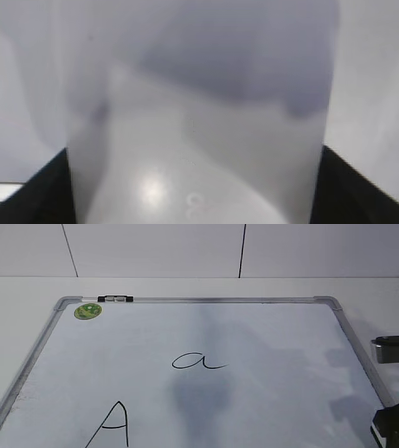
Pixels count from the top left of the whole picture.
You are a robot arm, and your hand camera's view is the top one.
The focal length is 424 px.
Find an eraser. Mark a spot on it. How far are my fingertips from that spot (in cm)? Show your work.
Where the fingertips would meet: pixel (193, 170), depth ≈ 12.1 cm
Eraser: pixel (195, 124), depth ≈ 10.1 cm
Forward = object depth - fingertip depth = 10.1 - 12.1 = -2.0 cm
Right of the fingertips ≈ 0.1 cm
Down from the fingertips ≈ -1.5 cm
Distance = √(forward² + right² + down²) = √((-2.0)² + 0.1² + (-1.5)²) = 2.5 cm
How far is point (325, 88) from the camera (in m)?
0.100
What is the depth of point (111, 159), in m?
0.103
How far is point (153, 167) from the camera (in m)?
0.104
